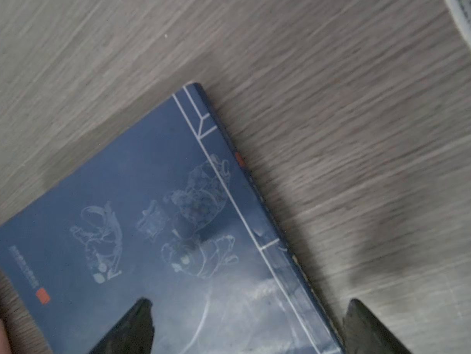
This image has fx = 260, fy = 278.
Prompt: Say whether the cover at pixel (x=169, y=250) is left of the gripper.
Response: yes

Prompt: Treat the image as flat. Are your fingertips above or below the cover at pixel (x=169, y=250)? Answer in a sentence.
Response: In the image, the fingertips are below the cover at pixel (x=169, y=250).

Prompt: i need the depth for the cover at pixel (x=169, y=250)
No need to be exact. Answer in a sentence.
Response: The cover at pixel (x=169, y=250) appears at a camera distance of 5 inches.

